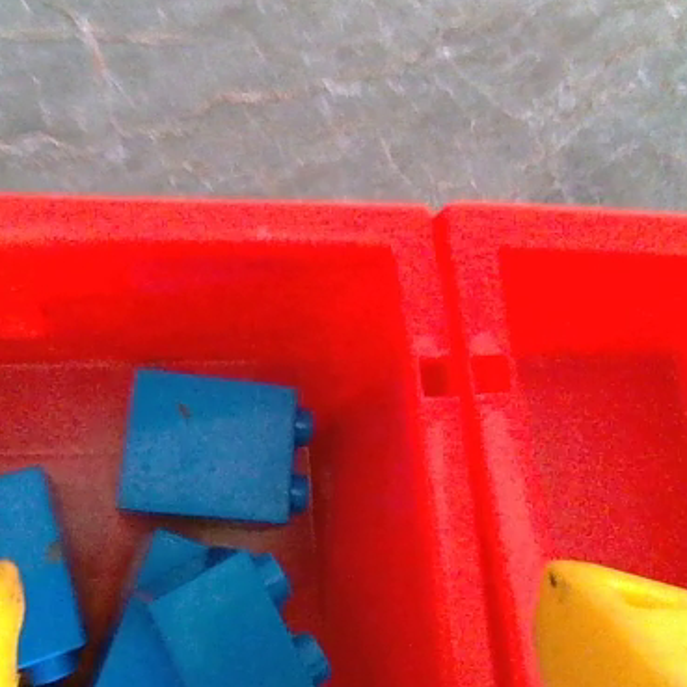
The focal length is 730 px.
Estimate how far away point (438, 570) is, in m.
0.121
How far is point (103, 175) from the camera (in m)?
0.217
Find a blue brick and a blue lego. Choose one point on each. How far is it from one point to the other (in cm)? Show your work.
Blue brick: pixel (248, 674), depth ≈ 12.0 cm
Blue lego: pixel (211, 442), depth ≈ 16.3 cm
Gap in the image plane ≈ 3.3 cm
Depth gap = 16.3 − 12.0 = 4.3 cm
Distance = √(gap in the image plane² + depth gap²) = √(3.3² + 4.3²) = 5.4 cm
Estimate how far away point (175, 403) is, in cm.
16.4
